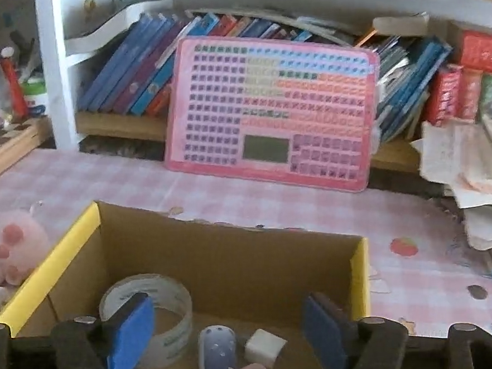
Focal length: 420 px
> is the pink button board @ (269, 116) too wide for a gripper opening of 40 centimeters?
No
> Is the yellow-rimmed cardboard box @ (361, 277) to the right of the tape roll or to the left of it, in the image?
right
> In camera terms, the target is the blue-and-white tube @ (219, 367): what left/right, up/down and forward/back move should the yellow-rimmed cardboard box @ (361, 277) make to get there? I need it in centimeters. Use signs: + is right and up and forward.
[-10.2, -7.8, 3.1]
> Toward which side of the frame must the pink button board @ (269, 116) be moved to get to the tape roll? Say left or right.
left
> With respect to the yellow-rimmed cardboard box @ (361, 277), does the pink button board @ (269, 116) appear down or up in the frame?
up
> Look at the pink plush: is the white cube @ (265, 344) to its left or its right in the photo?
right
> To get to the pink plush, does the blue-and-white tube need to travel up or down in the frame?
up
